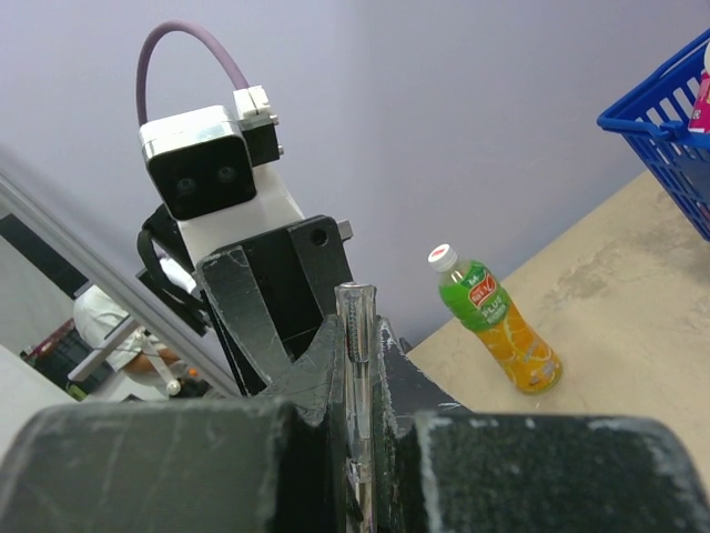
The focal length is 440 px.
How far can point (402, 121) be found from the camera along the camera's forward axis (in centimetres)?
70.6

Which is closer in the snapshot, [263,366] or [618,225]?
[263,366]

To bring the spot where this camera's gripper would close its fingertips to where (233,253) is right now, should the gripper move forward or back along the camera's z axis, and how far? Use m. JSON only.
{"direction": "forward", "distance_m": 0.042}

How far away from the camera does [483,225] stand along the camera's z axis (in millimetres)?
772

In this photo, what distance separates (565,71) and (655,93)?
249mm

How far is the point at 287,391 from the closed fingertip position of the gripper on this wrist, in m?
0.07

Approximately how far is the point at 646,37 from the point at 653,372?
55.2 centimetres

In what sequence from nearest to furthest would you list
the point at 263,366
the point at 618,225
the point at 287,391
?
the point at 287,391
the point at 263,366
the point at 618,225

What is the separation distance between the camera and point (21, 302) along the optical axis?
2482 mm

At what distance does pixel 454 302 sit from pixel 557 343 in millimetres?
188

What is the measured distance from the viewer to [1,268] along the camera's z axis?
7.965 ft

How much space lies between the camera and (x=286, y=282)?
8.18 inches

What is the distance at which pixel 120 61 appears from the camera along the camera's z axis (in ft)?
2.10

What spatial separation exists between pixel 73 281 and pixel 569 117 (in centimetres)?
106.5

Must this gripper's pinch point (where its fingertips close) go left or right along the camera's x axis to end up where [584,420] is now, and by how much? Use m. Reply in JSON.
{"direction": "right", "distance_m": 0.018}

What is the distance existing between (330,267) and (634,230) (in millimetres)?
604

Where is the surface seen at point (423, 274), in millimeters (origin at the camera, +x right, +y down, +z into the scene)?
(108, 3, 796)

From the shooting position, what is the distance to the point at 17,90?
2.102 feet

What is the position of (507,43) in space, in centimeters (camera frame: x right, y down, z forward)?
(22.4, -35.8, 67.5)

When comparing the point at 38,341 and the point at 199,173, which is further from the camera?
the point at 38,341

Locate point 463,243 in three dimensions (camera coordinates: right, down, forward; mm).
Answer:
(177, -53, 780)

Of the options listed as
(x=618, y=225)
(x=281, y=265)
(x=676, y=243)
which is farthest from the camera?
(x=618, y=225)

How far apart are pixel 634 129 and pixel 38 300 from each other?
2.98m

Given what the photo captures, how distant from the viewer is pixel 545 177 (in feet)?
2.46

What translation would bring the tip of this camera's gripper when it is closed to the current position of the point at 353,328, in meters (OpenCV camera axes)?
(-0.002, -0.001, -0.018)

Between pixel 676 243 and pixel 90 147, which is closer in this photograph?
pixel 676 243

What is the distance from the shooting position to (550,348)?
1.750 feet
